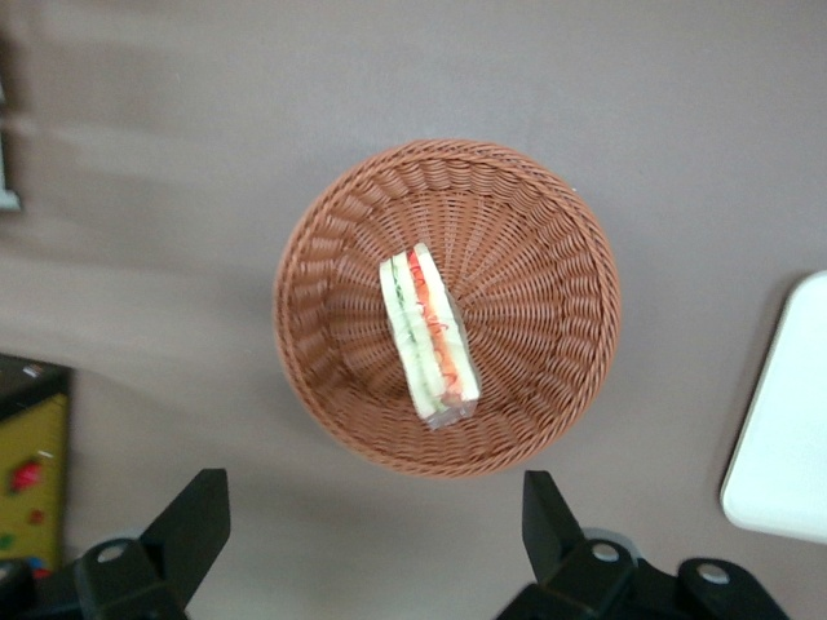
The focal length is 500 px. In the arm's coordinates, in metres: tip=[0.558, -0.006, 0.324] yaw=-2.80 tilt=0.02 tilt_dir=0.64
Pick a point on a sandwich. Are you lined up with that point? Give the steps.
Sandwich: pixel (429, 339)
Where the gripper would land: (406, 332)
Gap right in the picture ≈ 0.018 m
Gap up in the picture ≈ -0.003 m
Picture right, in the arm's axes = (cos(yaw), sin(yaw)) = (cos(-2.80), sin(-2.80)) = (-0.942, -0.335)
Picture up, in the arm's axes = (-sin(yaw), cos(yaw)) = (0.335, -0.942)
Move = gap right * picture right + gap up * picture up = 0.018 * (-0.942, -0.335) + (-0.003) * (0.335, -0.942) = (-0.018, -0.003) m
Target = tip + move = (0.558, -0.006) + (-0.018, -0.003) = (0.540, -0.009) m
Distance to move = sqrt((-0.018)^2 + (-0.003)^2) = 0.018 m
Lined up (within 0.02 m)? 0.018 < 0.02, so yes
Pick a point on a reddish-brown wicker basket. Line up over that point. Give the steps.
Reddish-brown wicker basket: pixel (556, 246)
Where the gripper would land: (406, 332)
Gap right in the picture ≈ 0.131 m
Gap up in the picture ≈ 0.065 m
Picture right, in the arm's axes = (cos(yaw), sin(yaw)) = (cos(-2.80), sin(-2.80)) = (-0.942, -0.335)
Picture up, in the arm's axes = (-sin(yaw), cos(yaw)) = (0.335, -0.942)
Move = gap right * picture right + gap up * picture up = 0.131 * (-0.942, -0.335) + 0.065 * (0.335, -0.942) = (-0.102, -0.105) m
Target = tip + move = (0.558, -0.006) + (-0.102, -0.105) = (0.456, -0.111) m
Distance to move = sqrt((-0.102)^2 + (-0.105)^2) = 0.146 m
Already lined up (within 0.02 m)? 0.146 >= 0.02, so no
